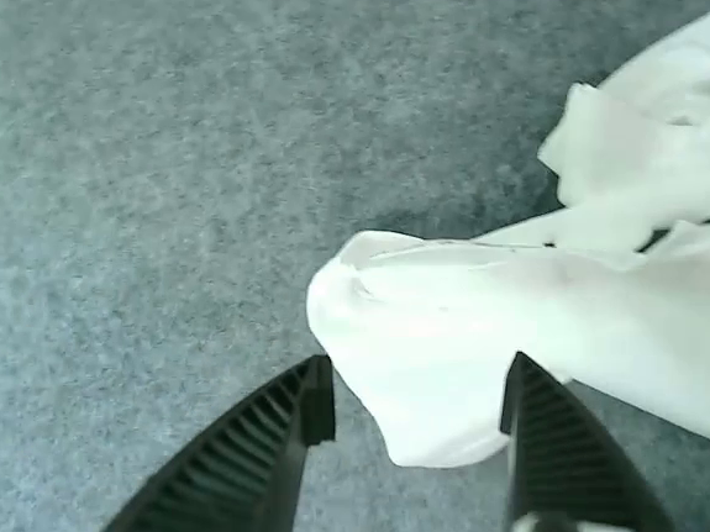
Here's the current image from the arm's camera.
Operator: For my depth test, please say which of point (522, 398) and point (420, 205) is the farther object. Tell me briefly.
Robot: Looks like point (420, 205).
Operator: Can you measure point (30, 238) to the white shirt at pixel (530, 316), in cm? Tell me briefly.
Robot: About 28.2 cm, straight-line.
Operator: Depth estimate for the white shirt at pixel (530, 316), please. [cm] Tell me briefly.
Robot: The camera is 21.6 cm from the white shirt at pixel (530, 316).
